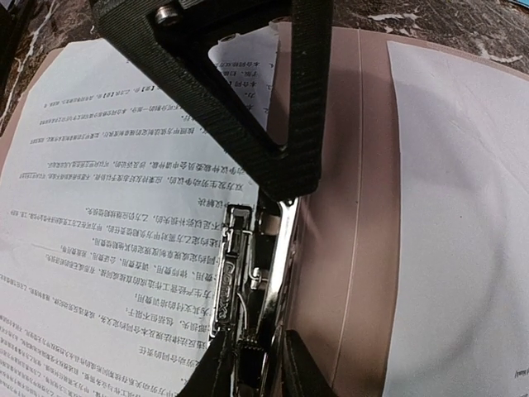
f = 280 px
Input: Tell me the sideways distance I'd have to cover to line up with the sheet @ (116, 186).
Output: The lateral move that lines the hand up with the sheet @ (116, 186) is 7.0 centimeters left.
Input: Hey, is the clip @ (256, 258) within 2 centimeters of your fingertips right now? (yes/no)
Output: No.
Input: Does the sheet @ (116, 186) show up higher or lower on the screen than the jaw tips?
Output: In the frame, the sheet @ (116, 186) appears higher than the jaw tips.
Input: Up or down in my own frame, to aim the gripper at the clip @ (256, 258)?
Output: To aim directly at the clip @ (256, 258), the end effector must shift, in its own frame, up.
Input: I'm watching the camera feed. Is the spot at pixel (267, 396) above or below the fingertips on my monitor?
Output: In the photo, the spot at pixel (267, 396) is below the fingertips.
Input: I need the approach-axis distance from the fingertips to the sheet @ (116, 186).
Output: The fingertips would draw even with the sheet @ (116, 186) after a forward move of 5.7 centimeters.
